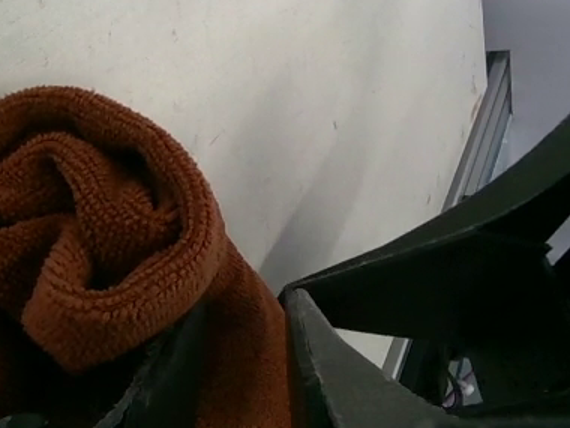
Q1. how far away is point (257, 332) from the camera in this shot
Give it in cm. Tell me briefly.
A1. The depth of point (257, 332) is 14.7 cm.

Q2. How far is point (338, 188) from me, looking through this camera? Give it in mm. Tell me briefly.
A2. The estimated depth of point (338, 188) from the camera is 273 mm.

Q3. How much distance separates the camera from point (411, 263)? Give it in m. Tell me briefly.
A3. Along the camera's viewing axis, point (411, 263) is 0.196 m out.

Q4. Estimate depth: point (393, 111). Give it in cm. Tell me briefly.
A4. Relative to the camera, point (393, 111) sits at a depth of 33.2 cm.

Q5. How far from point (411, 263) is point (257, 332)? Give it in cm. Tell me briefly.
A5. Point (257, 332) and point (411, 263) sit about 7.0 cm from each other.

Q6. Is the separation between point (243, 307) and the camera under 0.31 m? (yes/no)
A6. yes

